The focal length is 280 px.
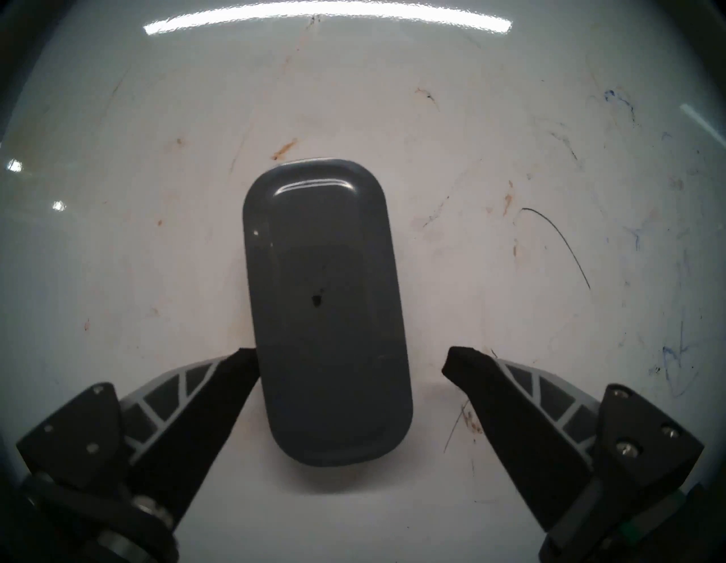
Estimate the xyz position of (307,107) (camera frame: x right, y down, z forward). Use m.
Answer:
(-0.028, -0.089, 0.135)

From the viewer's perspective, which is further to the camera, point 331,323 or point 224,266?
point 224,266

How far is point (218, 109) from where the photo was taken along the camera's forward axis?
132 mm

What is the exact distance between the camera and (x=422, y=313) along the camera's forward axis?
0.135 metres

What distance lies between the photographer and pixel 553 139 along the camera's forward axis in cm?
14.3

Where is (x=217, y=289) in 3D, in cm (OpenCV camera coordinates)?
(-7.0, 0.5, 12.9)

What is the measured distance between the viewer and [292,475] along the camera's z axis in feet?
0.421

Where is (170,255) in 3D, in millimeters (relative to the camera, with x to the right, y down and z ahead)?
(-95, -12, 128)

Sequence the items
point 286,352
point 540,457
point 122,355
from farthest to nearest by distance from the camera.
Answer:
point 122,355
point 286,352
point 540,457

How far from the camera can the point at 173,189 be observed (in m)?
0.129

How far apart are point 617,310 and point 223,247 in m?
0.223

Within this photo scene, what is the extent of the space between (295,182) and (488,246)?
9.9 cm

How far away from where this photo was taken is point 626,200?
14.5cm

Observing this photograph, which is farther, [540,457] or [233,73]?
[233,73]

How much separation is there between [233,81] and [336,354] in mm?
151

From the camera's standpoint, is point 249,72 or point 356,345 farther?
point 249,72

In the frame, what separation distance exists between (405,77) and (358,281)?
12.0 cm

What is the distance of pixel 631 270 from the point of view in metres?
0.144

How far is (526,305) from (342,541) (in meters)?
0.162

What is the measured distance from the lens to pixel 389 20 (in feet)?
0.457

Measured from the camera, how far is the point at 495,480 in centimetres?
13.4

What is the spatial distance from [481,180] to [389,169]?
0.160 feet

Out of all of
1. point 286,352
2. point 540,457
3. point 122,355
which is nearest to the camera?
point 540,457
